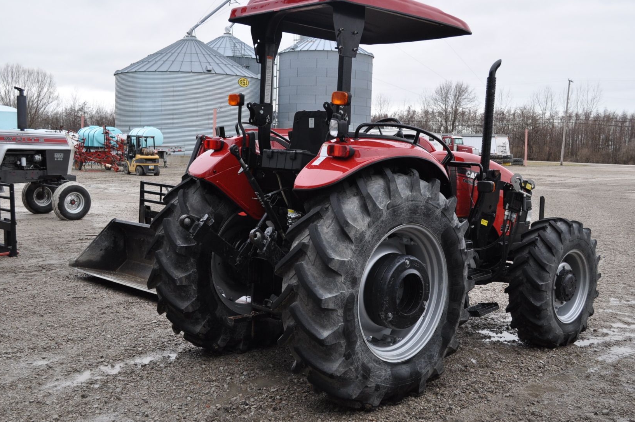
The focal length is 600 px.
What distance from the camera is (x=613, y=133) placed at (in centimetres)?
5769

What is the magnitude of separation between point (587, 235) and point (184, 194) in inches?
122

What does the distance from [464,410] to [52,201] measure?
33.2 ft

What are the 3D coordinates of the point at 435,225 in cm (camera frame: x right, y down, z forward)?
(69, 8, 345)

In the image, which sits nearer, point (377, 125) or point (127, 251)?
point (377, 125)

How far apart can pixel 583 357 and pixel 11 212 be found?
6.69 metres

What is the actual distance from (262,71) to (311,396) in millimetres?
2119

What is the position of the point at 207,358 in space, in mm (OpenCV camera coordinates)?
(-746, 1004, 4053)

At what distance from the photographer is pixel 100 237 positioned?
6.39m

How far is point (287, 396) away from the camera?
341 cm

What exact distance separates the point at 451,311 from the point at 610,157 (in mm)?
58369

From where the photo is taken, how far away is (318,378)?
3.01 m

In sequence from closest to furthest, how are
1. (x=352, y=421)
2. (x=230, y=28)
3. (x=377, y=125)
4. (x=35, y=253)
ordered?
(x=352, y=421)
(x=377, y=125)
(x=35, y=253)
(x=230, y=28)

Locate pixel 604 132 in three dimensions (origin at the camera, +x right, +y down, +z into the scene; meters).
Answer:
(27.92, -7.66, 57.48)

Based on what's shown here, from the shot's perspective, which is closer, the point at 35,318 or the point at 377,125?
the point at 377,125

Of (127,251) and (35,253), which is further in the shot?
(35,253)

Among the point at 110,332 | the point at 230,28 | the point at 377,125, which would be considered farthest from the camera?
the point at 230,28

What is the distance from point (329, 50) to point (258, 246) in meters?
28.1

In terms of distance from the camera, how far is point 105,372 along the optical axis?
382cm

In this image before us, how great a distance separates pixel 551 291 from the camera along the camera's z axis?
14.2ft

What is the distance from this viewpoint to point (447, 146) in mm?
4404

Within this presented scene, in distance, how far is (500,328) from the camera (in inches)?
197

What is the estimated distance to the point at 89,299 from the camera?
5.62m
